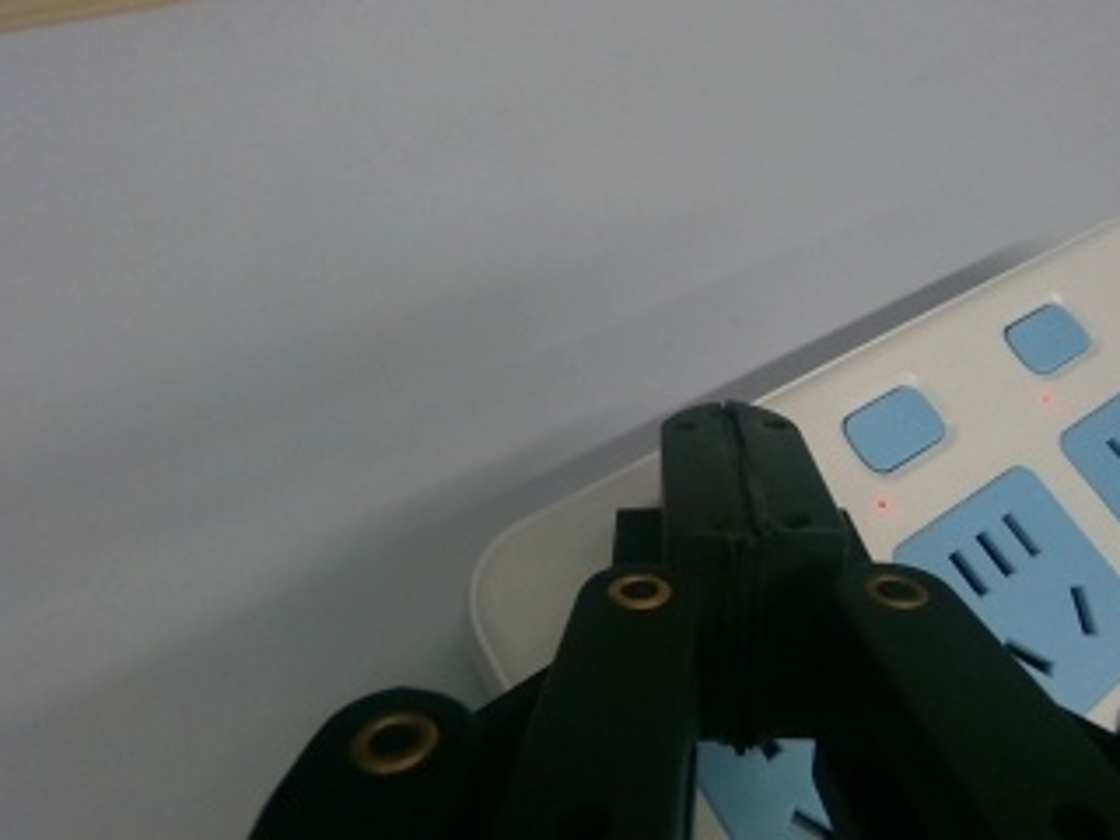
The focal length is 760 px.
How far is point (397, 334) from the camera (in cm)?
14.9
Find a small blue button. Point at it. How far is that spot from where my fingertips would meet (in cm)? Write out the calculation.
Where the fingertips would meet: pixel (716, 470), depth: about 11.4 cm
Small blue button: pixel (894, 428), depth: about 12.6 cm
Forward = object depth - fingertip depth = 12.6 - 11.4 = 1.2 cm
Right of the fingertips: about 3.1 cm
Down from the fingertips: about -0.6 cm
Straight-line distance = sqrt(forward^2 + right^2 + down^2) = sqrt(1.2^2 + 3.1^2 + (-0.6)^2) = 3.4 cm
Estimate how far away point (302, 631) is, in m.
0.123
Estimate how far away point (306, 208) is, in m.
0.158
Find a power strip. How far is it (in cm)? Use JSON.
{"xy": [1055, 435], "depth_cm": 13.2}
